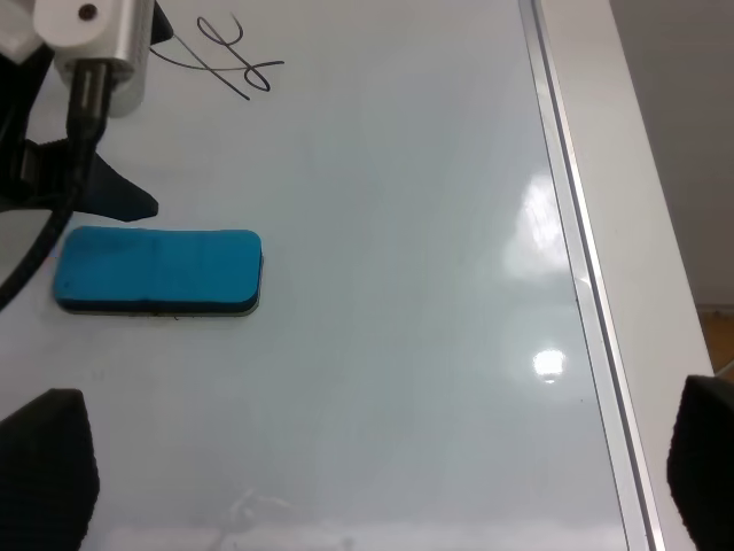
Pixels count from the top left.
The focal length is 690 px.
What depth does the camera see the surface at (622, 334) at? Roughly 39.9 cm.
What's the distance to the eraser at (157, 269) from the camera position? Roughly 37.7 cm.
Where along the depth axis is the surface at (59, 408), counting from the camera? Roughly 10.6 cm.
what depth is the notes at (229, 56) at Roughly 51.3 cm.
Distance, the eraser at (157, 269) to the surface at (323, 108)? Roughly 18.1 cm.
